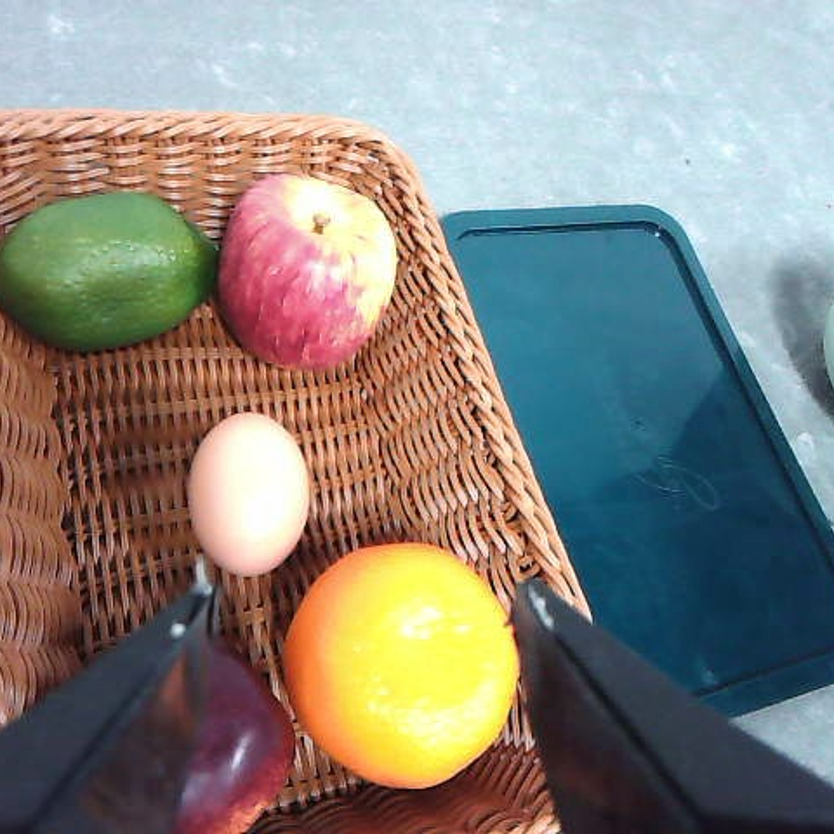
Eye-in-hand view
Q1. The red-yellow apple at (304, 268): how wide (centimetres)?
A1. I'd say 6.9cm.

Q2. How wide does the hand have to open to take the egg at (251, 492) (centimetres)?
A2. 4.3cm, roughly.

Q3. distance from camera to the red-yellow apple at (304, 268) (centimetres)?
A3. Around 29.3cm.

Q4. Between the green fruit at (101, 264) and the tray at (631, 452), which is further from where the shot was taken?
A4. The tray is the farther one.

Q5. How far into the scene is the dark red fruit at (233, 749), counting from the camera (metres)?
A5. The depth is 0.224m.

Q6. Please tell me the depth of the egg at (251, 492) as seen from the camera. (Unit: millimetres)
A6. Looks like 276mm.

